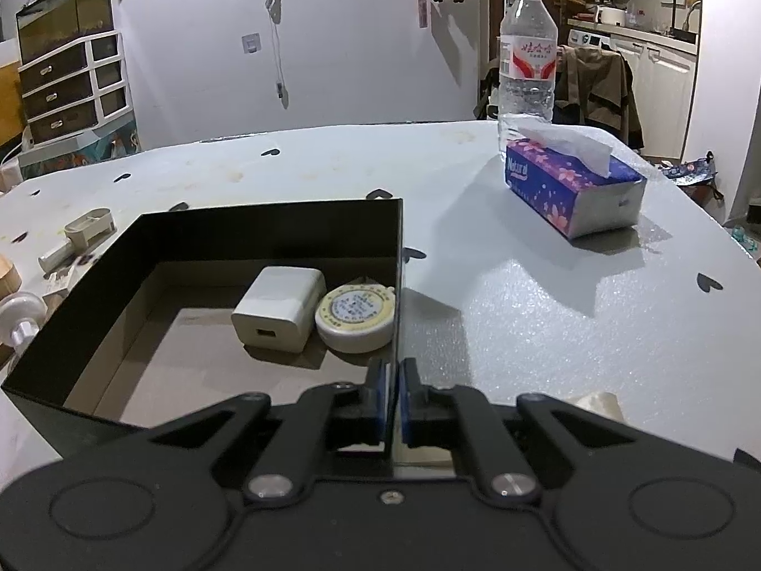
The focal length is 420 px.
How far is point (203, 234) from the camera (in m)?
0.27
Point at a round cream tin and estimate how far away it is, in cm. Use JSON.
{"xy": [356, 315], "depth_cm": 23.9}
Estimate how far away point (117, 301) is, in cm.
23.3
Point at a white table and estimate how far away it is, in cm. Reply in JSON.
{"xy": [554, 324], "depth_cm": 25.2}
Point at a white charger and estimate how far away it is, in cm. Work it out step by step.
Pixel: (278, 304)
Endpoints: (237, 303), (315, 312)
Apparent size = √((315 - 237)² + (312 - 303)²) = 79 px
Actual size ≈ 4.8 cm
Depth = focal length · actual size / apparent size = 420 · 4.8 / 79 = 25.5 cm
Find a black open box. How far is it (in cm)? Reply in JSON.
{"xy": [276, 235], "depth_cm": 27.1}
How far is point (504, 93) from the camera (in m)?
0.44
